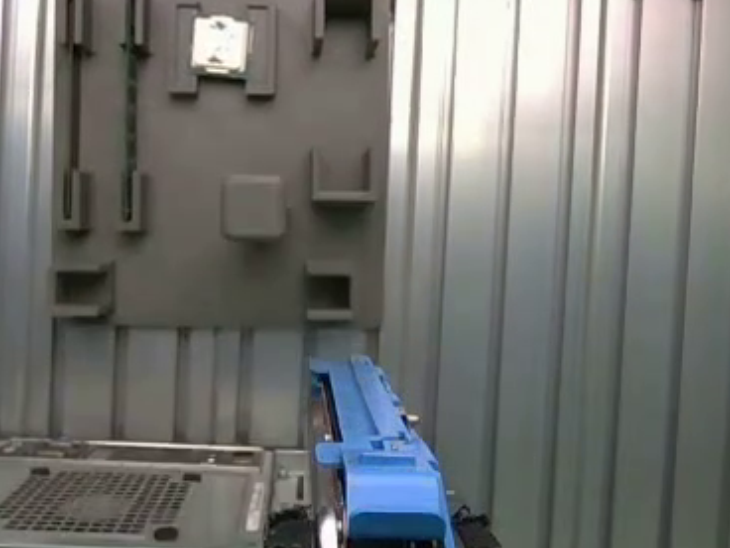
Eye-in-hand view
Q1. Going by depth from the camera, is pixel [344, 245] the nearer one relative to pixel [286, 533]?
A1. no

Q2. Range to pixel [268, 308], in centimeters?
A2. 49.0

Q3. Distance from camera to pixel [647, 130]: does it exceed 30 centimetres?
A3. yes

